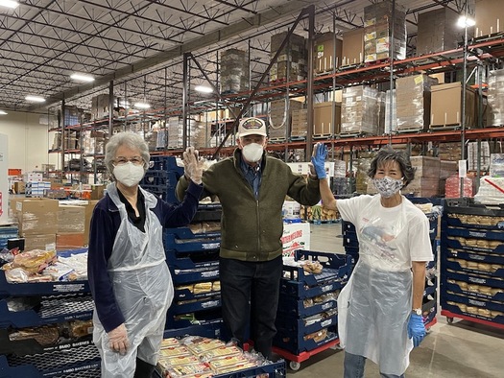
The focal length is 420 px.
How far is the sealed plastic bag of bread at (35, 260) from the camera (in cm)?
281.6
